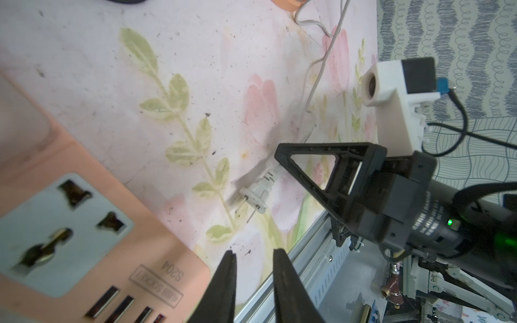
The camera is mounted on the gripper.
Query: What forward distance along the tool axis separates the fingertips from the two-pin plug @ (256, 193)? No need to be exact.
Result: 8 centimetres
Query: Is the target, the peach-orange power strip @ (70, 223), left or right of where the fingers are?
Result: left
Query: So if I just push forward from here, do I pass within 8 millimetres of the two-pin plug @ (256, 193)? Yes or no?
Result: no
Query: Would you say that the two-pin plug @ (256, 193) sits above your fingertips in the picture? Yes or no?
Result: yes
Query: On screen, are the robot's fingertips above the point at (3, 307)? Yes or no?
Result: yes
